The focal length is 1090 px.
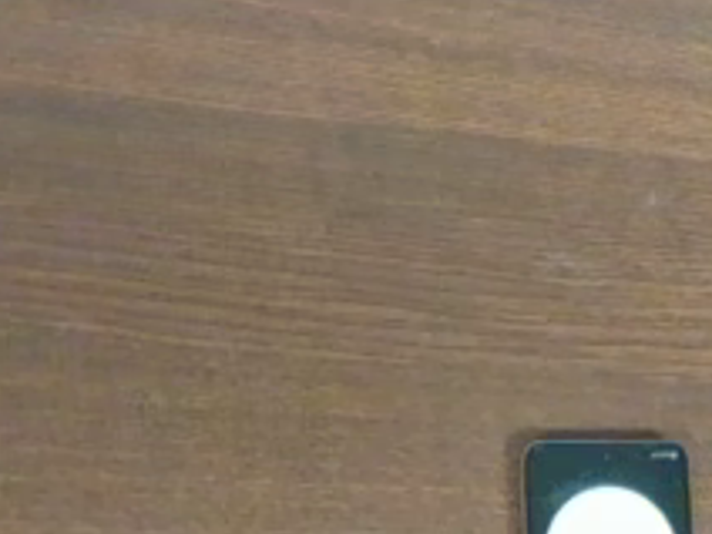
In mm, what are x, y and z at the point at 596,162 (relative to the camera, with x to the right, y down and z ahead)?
(109, -47, 492)

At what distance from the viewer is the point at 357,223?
1.557 feet

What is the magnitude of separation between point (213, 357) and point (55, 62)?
0.141 meters

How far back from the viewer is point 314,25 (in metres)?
0.505

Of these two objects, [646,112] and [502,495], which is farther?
[646,112]

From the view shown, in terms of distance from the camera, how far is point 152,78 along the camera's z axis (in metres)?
0.491

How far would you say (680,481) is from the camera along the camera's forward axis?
43.8 centimetres

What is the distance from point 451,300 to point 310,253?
0.062 meters

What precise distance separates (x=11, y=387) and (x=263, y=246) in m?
0.111

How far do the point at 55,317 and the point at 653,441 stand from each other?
0.245 metres

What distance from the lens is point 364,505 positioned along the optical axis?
43.4cm

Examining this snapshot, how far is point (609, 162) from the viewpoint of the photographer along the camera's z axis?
0.493 metres

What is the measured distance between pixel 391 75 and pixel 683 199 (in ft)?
0.466

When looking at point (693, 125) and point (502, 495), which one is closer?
point (502, 495)

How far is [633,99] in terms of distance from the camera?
0.505m

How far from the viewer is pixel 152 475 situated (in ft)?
1.423

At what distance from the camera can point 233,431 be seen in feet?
1.448

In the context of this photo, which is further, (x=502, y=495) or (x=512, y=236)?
(x=512, y=236)

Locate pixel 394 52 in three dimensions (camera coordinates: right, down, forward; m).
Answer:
(0.020, -0.094, 0.503)

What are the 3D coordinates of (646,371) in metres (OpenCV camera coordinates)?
(0.126, 0.044, 0.460)

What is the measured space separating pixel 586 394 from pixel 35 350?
220 millimetres
